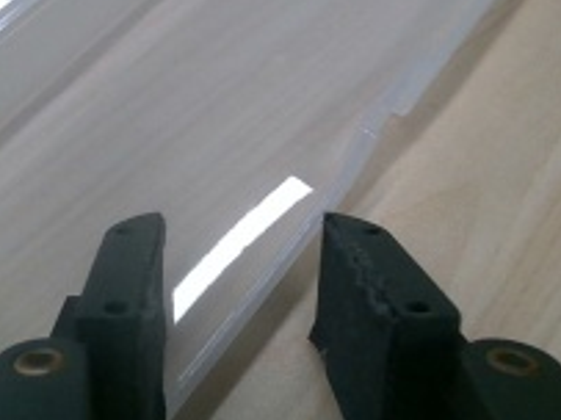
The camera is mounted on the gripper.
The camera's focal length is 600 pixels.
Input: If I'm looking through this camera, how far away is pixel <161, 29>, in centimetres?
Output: ~14.2 centimetres
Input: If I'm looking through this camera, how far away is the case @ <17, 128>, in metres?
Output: ~0.125 metres
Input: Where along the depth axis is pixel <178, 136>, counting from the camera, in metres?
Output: ~0.129 metres
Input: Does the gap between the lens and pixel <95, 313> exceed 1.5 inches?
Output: Yes
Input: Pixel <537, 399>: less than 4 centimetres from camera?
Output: No
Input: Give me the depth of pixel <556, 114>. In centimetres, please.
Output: ~14.4 centimetres
